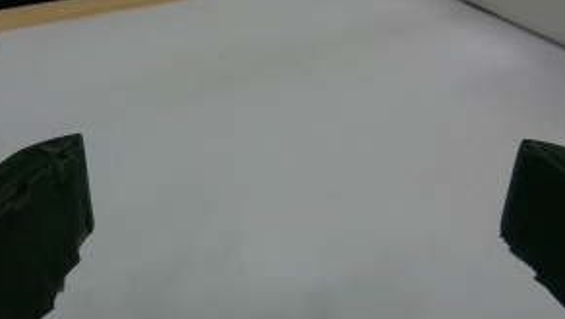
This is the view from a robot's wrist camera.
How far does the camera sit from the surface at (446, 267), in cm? About 21.1 cm from the camera.
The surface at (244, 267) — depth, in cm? Roughly 19.8 cm.
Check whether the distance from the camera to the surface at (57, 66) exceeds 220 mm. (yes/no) Yes.
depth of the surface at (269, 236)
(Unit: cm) 21.2 cm from the camera.
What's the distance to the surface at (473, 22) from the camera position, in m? I'd estimate 0.432 m.
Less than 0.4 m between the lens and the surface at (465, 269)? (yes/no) Yes.
